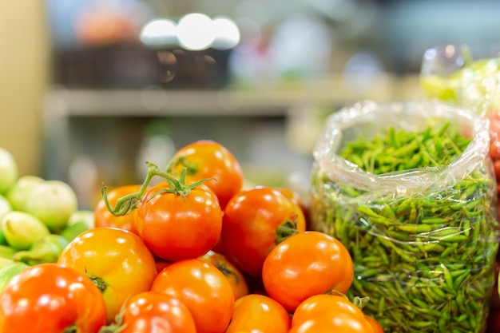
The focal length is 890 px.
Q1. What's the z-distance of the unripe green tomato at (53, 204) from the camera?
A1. approximately 88.4 cm

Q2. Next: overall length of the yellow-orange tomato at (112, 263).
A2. approximately 6.7 cm

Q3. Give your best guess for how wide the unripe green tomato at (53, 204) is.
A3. approximately 4.6 cm

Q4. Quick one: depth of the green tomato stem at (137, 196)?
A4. approximately 67.8 cm

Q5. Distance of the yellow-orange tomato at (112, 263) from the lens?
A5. approximately 65.4 cm

